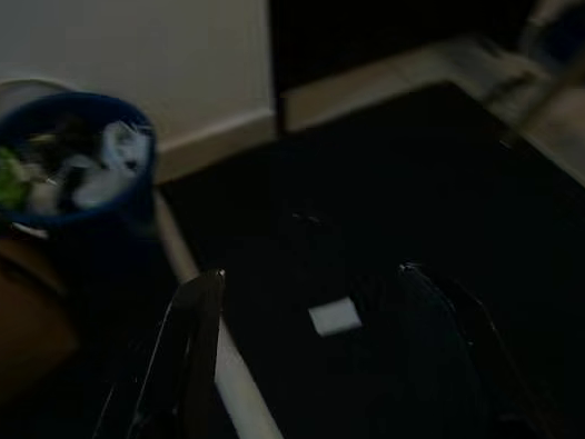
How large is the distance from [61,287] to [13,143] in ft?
0.875

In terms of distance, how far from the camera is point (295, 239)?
103.3 cm

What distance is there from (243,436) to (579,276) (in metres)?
0.755

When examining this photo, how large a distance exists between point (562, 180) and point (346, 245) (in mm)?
575

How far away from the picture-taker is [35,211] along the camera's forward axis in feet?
2.421

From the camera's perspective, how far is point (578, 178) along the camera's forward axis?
1.151 metres

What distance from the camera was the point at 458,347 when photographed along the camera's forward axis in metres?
0.081

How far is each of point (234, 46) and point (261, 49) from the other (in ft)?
0.230

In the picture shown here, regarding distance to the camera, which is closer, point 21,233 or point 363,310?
point 21,233

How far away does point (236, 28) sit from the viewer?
0.930 meters

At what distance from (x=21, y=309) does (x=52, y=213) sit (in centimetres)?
15.9

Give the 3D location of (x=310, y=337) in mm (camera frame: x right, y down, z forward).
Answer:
(35, 230, 897)

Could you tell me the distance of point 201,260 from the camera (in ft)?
3.274

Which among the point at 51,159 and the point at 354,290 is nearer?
the point at 51,159

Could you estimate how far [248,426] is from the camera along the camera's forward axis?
80.2 cm

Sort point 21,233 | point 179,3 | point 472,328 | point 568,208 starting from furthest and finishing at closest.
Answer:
point 568,208, point 179,3, point 21,233, point 472,328

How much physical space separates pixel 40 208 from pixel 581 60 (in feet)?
3.595

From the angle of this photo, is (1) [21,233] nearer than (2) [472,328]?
No

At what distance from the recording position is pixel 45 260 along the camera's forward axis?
77.5 cm

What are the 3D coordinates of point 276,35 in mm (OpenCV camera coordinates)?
(-36, -401, 983)

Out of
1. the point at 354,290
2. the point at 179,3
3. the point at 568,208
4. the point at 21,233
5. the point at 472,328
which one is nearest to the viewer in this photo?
the point at 472,328

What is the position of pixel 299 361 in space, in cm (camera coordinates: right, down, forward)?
(1.3, 27.0, 87.1)

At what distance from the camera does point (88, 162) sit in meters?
0.795
